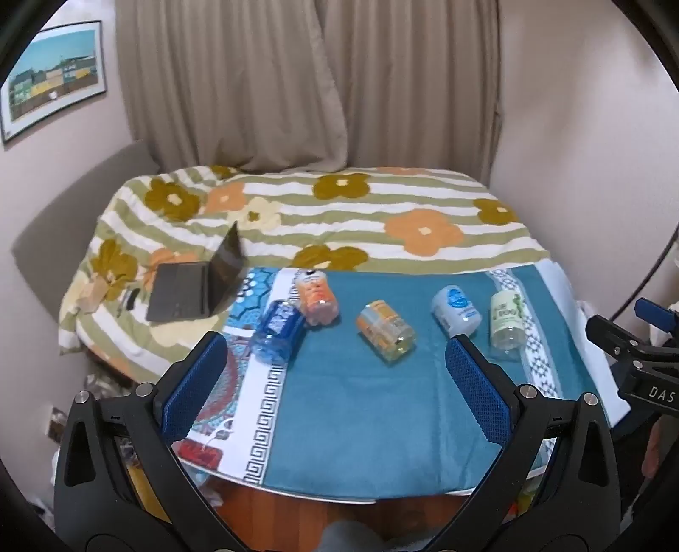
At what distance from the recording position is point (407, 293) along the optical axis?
48.3 centimetres

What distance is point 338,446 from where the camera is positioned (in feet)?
0.92

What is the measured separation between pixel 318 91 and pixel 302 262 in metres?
0.85

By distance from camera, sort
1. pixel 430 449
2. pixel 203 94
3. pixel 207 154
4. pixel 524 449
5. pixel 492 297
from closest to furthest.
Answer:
pixel 524 449 → pixel 430 449 → pixel 492 297 → pixel 203 94 → pixel 207 154

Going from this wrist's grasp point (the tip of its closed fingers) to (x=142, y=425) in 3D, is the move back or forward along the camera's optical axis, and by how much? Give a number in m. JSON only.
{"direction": "back", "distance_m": 0.084}

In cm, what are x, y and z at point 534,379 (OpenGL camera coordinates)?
(32.3, -19.5, -31.1)

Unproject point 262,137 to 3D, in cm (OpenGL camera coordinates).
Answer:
(-42.9, 69.3, -130.8)

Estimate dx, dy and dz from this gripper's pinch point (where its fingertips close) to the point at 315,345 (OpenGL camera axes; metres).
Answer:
(-0.037, -0.100, -0.275)

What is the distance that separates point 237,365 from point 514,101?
159.0cm

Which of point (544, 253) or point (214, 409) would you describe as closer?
point (214, 409)

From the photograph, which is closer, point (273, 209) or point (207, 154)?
point (273, 209)

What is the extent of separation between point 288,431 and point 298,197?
3.236 ft

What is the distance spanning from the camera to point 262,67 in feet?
3.36

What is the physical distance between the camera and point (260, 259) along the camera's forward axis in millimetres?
862

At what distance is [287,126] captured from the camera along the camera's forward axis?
1.27 metres

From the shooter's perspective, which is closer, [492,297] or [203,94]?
[492,297]

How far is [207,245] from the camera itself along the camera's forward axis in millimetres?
933

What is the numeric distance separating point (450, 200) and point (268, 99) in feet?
3.44

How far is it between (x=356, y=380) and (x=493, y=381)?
31.6 centimetres

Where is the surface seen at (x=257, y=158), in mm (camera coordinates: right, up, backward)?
(-486, 621, -1437)

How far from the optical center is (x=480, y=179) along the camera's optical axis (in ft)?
4.57

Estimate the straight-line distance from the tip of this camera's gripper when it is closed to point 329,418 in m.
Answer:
0.26

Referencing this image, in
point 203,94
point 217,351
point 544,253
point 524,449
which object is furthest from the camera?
point 203,94

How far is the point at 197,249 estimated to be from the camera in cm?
92.0

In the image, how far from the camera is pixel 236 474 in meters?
0.24

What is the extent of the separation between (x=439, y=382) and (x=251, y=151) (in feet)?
5.04

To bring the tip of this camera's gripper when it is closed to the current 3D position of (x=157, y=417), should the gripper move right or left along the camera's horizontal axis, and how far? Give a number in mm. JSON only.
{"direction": "left", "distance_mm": 54}
